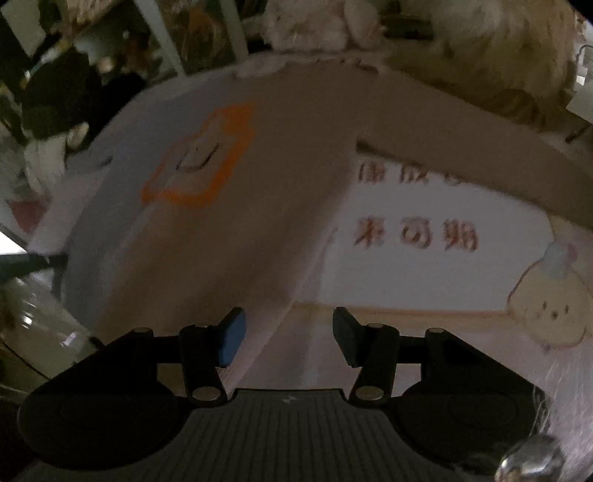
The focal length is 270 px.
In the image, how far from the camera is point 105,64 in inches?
22.93

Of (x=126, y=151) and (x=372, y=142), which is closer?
(x=372, y=142)

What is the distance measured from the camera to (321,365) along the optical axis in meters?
0.169

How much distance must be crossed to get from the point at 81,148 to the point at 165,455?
30.78 inches

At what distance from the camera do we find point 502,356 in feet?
0.432

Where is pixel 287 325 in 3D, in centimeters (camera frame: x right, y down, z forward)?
(0.0, 5.4, 19.0)

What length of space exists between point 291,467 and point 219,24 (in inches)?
25.39

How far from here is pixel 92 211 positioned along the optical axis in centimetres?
36.5

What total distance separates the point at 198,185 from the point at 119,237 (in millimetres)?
122

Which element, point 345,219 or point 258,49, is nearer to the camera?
point 345,219

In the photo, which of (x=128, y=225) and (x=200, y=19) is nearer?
(x=128, y=225)

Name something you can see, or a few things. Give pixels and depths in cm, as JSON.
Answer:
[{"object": "beige sleeve", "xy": [463, 148], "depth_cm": 22.2}]

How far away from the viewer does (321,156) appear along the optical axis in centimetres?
25.9

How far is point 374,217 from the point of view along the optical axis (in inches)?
8.40

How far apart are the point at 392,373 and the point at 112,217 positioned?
38.6cm

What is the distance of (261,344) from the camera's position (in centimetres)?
18.1

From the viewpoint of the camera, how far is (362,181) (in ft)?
0.770

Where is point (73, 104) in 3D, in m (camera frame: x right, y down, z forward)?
(-0.586, -0.396, 0.516)
